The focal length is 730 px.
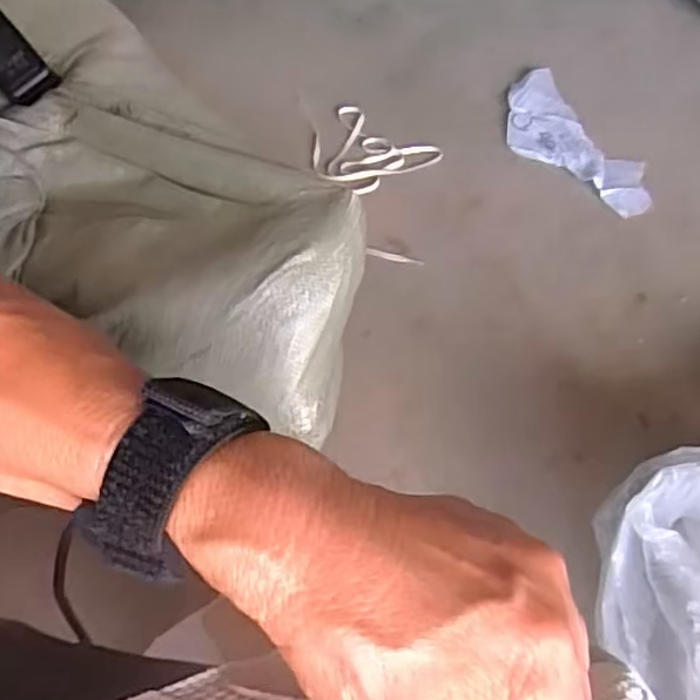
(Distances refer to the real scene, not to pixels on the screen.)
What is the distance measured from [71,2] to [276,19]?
424 mm

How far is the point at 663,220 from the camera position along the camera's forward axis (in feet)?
2.94

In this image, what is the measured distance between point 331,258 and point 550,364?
0.29m

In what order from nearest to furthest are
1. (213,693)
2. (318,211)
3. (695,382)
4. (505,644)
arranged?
(505,644), (213,693), (318,211), (695,382)

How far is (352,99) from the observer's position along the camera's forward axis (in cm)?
108.0

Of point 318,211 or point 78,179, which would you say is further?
point 78,179

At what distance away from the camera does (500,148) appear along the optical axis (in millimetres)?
1016

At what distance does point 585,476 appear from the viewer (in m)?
0.73

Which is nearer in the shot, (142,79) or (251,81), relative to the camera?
(142,79)

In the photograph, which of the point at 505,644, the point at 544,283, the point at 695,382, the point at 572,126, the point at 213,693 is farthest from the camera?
the point at 572,126

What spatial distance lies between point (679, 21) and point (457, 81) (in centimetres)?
37.0

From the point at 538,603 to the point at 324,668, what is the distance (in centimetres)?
6.0

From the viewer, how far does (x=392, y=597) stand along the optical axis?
18.3cm

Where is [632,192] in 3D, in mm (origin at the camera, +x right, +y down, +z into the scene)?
(367, -205, 925)

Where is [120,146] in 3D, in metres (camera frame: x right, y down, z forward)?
(-0.237, -0.212, 0.776)

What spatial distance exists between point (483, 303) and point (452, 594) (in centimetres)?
70.3

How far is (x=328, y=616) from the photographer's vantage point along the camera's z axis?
0.18 meters

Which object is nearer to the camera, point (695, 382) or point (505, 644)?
point (505, 644)

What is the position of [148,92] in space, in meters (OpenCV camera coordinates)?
(-0.217, -0.280, 0.810)

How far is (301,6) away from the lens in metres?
1.22

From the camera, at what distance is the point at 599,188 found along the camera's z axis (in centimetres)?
93.9

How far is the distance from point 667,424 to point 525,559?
59.9cm

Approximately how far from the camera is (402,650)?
0.588 ft
